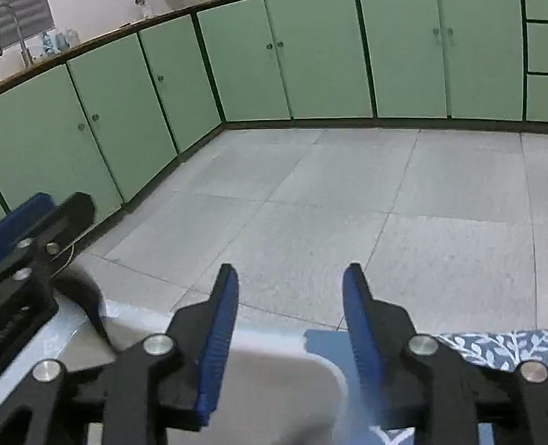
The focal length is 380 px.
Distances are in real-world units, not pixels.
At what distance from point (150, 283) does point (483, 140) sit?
1463 millimetres

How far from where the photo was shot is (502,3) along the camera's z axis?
1109 millimetres

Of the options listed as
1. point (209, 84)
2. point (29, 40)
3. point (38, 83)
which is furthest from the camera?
point (209, 84)

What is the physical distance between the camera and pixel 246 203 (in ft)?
4.90

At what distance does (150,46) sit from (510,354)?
6.126 feet

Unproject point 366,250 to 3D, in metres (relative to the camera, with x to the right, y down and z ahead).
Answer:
(0.277, 0.087, 1.117)

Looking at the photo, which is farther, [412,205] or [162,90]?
[162,90]

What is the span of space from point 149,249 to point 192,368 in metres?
1.38

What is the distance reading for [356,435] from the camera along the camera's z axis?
222mm

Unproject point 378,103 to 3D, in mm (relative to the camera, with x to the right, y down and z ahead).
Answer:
(500, -564, 1690)

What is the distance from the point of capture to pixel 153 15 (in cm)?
211.7

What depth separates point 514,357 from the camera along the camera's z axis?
0.739 ft

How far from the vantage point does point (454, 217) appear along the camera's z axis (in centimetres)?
111.5

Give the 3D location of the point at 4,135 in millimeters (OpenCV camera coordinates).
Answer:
(-1000, -290, 1099)

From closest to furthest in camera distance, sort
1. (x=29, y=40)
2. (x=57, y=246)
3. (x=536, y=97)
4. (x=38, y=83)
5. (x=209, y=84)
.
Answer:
(x=57, y=246)
(x=38, y=83)
(x=536, y=97)
(x=29, y=40)
(x=209, y=84)

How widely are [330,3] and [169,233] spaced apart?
122.3 centimetres

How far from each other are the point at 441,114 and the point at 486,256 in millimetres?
875

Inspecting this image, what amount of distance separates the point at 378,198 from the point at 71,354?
4.071 ft

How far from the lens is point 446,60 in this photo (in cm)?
139.3

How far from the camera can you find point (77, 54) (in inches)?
50.46

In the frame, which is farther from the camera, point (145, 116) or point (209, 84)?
point (209, 84)

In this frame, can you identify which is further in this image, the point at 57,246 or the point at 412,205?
the point at 412,205

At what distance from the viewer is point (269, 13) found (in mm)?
1637
